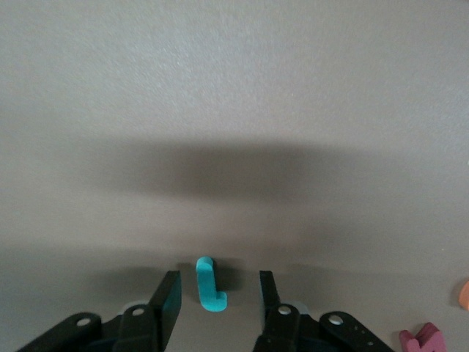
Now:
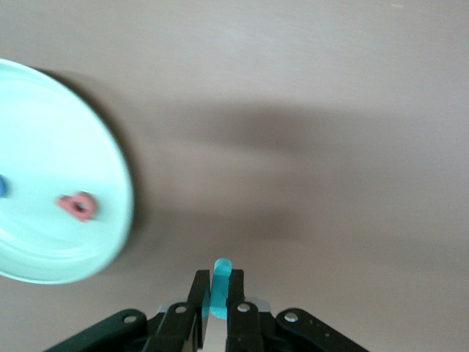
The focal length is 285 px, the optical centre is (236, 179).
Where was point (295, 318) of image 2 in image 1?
on the gripper
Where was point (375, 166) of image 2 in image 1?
[101, 103]
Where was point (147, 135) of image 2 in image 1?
out of view
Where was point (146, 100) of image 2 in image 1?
out of view
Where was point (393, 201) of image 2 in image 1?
[141, 160]
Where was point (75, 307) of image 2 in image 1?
out of view
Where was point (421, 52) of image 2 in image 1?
out of view
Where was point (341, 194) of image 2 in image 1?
[60, 151]
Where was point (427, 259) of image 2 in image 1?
[212, 252]
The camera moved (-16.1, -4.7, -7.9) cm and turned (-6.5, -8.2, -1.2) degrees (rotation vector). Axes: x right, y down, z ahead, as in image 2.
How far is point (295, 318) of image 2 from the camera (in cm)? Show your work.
Same point in image 1: it moves with the camera, so can't triangulate
Depth ≈ 10.8 cm
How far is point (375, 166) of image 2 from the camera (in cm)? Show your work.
Same point in image 1: (101, 103)
Lens distortion: small
Corrected for the turn = (101, 103) rotated by (6.5, 8.2, 1.2) degrees = (146, 70)
Parallax in x = 146 − 375 = -229 px
Pixels from centre = 146 − 236 = -90 px
Depth = (focal length × move right − pixels from centre × move ahead) ÷ parallax = (285 × (-16.1) − (-90) × (-7.9)) ÷ (-229) = (-4588.5 − 711) ÷ (-229) = -5299.5 ÷ (-229) = 23.1 cm
